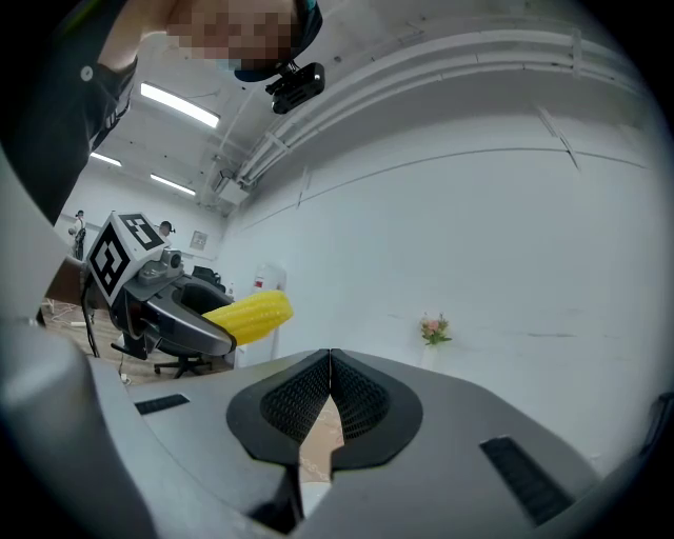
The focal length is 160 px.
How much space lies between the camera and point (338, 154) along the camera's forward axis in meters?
1.475

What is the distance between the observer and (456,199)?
0.709 meters

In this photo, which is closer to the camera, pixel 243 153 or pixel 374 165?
pixel 374 165

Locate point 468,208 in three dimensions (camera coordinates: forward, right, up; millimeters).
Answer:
(665, 685, 314)

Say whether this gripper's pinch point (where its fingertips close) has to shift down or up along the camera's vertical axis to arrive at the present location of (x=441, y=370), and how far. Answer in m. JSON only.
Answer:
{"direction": "down", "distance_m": 0.427}

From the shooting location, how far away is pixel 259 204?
8.250ft

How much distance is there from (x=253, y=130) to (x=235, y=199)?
1550 millimetres

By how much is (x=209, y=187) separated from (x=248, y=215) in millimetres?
1329

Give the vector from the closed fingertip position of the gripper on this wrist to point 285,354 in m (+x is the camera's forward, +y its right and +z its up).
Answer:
(1.187, -0.449, -0.712)

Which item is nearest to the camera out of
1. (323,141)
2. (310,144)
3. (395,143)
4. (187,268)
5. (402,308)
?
(402,308)

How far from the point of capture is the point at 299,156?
6.678 feet

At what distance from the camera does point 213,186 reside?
98.28 inches

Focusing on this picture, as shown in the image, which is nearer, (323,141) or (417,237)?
(417,237)

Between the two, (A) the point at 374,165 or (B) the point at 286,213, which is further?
(B) the point at 286,213

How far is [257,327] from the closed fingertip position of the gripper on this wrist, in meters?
0.073

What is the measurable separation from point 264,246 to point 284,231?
1.501 ft

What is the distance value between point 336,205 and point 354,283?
2.274ft

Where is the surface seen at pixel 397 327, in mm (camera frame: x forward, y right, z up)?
(794, 325, -316)

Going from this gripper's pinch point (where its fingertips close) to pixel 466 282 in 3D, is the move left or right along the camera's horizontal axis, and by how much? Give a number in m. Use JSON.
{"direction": "right", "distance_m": 0.614}

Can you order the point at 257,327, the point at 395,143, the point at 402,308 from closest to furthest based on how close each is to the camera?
the point at 257,327 → the point at 402,308 → the point at 395,143

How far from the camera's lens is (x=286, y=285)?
1.487 m

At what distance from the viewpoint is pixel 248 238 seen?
2472mm

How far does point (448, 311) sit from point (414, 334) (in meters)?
0.204

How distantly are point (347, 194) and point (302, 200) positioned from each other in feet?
2.061

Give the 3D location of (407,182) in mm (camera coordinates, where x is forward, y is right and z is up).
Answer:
(920, 459, 566)

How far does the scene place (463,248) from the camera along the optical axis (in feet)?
2.162

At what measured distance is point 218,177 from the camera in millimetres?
2226
